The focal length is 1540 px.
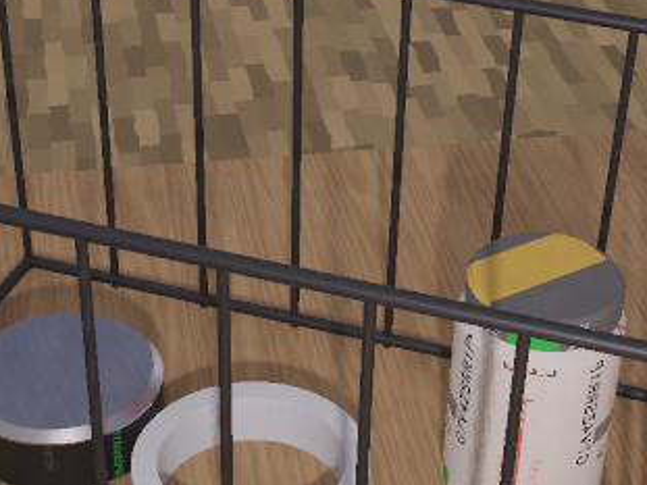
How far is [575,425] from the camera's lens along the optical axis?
591mm

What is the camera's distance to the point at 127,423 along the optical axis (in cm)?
63.2

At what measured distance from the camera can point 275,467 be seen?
25.85 inches

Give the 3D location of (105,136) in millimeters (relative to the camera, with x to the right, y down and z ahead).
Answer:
(-99, -48, 709)

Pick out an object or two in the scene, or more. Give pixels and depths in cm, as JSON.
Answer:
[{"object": "jar", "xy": [552, 388], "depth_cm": 57.7}, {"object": "can", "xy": [55, 402], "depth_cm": 63.5}]

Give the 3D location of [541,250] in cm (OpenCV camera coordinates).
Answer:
(8.6, 0.3, 60.1)

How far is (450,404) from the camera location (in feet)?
2.036

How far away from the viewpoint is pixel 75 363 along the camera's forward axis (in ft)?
2.152

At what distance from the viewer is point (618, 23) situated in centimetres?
59.6

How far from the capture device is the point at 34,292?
0.754m

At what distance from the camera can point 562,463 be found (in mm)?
601
